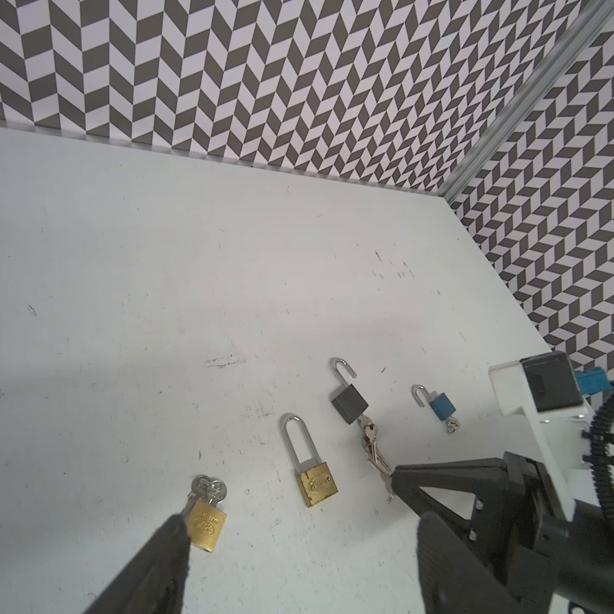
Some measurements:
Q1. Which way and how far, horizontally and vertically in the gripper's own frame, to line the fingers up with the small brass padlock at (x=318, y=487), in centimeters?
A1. The gripper should go 1.9 centimeters right and 15.2 centimeters down.

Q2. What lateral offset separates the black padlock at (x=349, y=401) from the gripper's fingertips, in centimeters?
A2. Just about 5.6 centimeters right.

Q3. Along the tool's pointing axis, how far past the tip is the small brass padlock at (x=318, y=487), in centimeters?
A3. Around 14.9 centimeters to go.

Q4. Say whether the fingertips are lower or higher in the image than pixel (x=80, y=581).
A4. In the image, the fingertips appear higher than pixel (x=80, y=581).

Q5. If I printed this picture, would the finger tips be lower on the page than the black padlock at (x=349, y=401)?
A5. Yes.

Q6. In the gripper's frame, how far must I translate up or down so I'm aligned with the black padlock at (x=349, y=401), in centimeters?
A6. The up/down offset of the black padlock at (x=349, y=401) from the tool axis, in the gripper's own frame, is 12.8 centimeters down.

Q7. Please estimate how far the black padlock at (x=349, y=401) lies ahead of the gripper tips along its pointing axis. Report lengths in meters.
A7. 0.228 meters along the approach axis.

